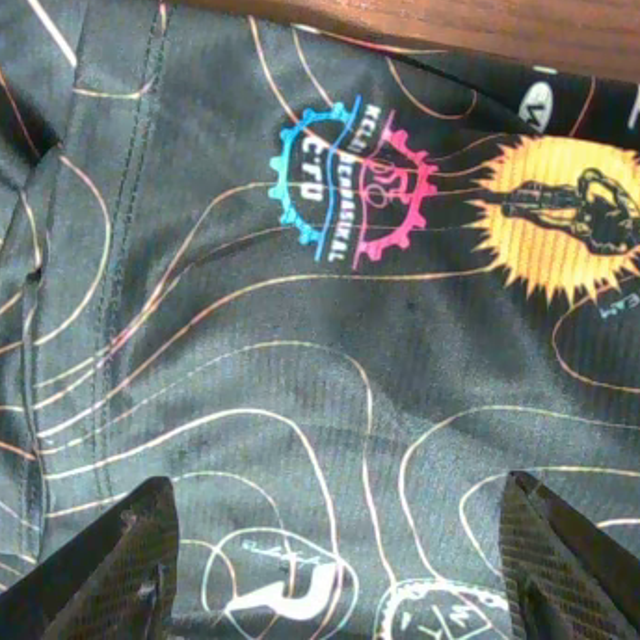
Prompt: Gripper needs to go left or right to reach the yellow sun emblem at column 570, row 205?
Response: right

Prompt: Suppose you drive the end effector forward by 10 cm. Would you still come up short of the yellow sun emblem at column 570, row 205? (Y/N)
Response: N

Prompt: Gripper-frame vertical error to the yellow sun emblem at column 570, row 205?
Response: up by 3.8 cm

